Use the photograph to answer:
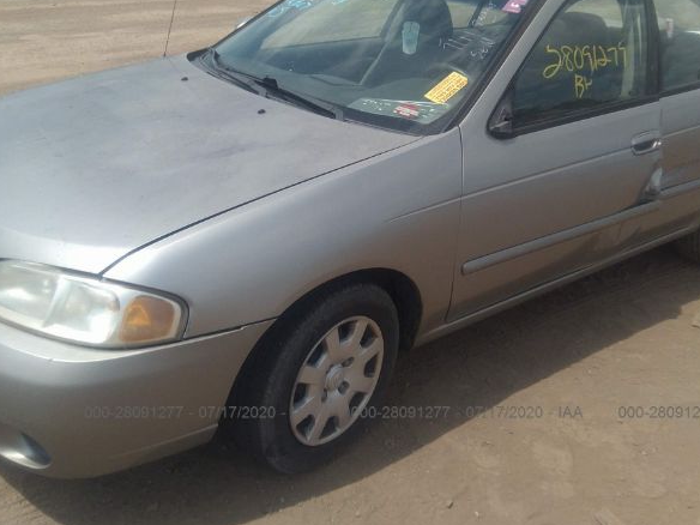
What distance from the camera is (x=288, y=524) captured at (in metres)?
2.70

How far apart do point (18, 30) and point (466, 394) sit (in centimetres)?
876

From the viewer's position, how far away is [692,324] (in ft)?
13.5

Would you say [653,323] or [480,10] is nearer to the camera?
[480,10]

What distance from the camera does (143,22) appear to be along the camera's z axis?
11.0 m

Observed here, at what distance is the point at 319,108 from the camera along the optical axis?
314 centimetres

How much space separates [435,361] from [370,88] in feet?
4.13

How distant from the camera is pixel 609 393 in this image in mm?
3513

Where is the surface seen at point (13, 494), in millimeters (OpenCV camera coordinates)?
(-1120, 771, 2737)

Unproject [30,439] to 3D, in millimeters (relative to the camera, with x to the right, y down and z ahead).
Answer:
(-910, 502, 2332)

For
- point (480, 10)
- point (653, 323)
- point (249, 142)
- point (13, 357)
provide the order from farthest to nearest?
point (653, 323)
point (480, 10)
point (249, 142)
point (13, 357)

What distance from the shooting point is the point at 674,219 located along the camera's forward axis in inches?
161

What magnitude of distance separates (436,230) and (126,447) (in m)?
1.26

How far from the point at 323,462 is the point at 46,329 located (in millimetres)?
1118

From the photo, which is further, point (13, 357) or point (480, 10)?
point (480, 10)

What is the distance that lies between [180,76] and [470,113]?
1.38 m

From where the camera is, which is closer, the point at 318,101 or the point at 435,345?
the point at 318,101

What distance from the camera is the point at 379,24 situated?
12.1ft

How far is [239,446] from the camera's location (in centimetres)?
275

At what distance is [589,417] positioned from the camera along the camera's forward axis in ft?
11.0

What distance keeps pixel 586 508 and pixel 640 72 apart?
1.95m

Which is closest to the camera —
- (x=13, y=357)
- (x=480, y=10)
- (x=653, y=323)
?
(x=13, y=357)

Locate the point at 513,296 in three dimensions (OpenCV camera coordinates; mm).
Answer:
(688, 142, 3436)
